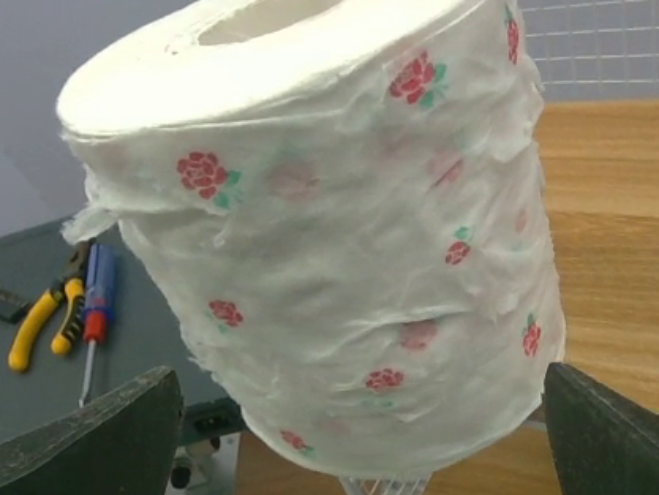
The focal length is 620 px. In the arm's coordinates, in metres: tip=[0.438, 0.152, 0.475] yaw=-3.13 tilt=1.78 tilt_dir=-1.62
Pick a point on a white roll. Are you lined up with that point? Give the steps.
White roll: pixel (308, 151)
Where the gripper would land, going straight down: (359, 379)
Error right in the image ≈ 0.010 m (measured in the arm's xy plane; from this camera angle, the point appears left of the landing spot)
Error up in the image ≈ -0.003 m
Image right, in the arm's axes = (cos(yaw), sin(yaw)) = (cos(-3.13), sin(-3.13)) = (-1.000, -0.012)
Image up, in the arm's axes = (-sin(yaw), cos(yaw)) = (0.012, -1.000)
Move = error right · image right + error up · image up = 0.010 · (-1.000, -0.012) + (-0.003) · (0.012, -1.000) = (-0.010, 0.003) m
Goal = tip + move = (0.438, 0.152) + (-0.010, 0.003) = (0.428, 0.155) m
Distance to move = √((-0.010)² + 0.003²) = 0.010 m
Lined up (within 0.02 m)? 0.010 < 0.02, so yes
